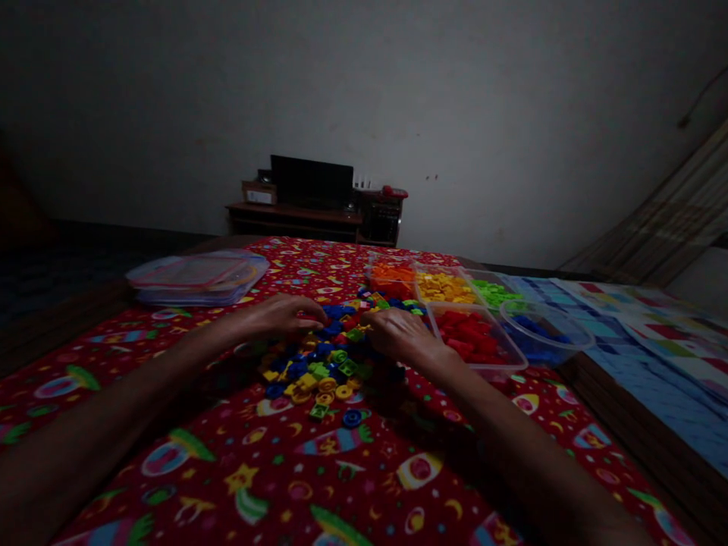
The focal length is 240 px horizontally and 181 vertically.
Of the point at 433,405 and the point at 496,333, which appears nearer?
the point at 433,405

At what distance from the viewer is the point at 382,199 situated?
1.612 m

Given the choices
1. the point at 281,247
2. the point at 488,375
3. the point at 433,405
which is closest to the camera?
the point at 433,405

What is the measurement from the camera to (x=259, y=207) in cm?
150.0

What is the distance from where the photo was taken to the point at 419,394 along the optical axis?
30.1cm

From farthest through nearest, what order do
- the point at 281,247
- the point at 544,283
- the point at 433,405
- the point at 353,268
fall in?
the point at 544,283 > the point at 281,247 > the point at 353,268 > the point at 433,405

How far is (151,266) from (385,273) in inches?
17.95

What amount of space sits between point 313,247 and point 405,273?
0.389 metres

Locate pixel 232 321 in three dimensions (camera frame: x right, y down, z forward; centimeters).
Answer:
(-13.3, 6.7, 26.4)

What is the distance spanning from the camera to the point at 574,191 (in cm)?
174.0

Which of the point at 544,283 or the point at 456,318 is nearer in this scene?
the point at 456,318

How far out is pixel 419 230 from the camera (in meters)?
1.970

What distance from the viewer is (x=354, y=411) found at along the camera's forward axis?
0.270m

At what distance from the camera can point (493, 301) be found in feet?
1.587

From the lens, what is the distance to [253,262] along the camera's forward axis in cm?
56.7

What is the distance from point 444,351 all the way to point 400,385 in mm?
122

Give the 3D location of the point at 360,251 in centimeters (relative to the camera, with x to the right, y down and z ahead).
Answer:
(-0.9, -9.6, 82.3)

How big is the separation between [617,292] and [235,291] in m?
2.024

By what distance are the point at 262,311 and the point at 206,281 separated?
0.258 metres

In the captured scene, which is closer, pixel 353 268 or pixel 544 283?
pixel 353 268

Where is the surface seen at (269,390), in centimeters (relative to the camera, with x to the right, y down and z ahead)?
(-11.2, 18.7, 29.8)

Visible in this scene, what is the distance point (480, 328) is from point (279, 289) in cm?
41.3

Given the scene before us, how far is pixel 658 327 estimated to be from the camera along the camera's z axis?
99.3 centimetres
